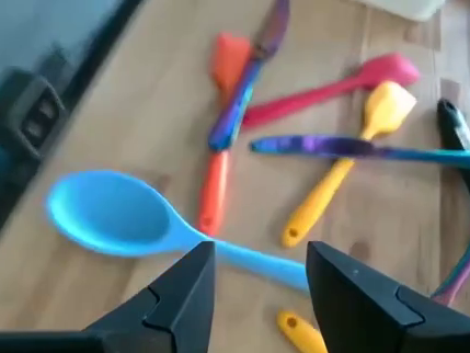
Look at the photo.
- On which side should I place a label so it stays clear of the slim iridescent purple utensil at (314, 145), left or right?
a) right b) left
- b) left
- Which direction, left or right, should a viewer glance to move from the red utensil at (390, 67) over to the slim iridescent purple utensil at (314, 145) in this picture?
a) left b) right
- a) left
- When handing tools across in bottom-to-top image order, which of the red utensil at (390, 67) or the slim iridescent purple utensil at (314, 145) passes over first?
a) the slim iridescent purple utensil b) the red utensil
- a) the slim iridescent purple utensil
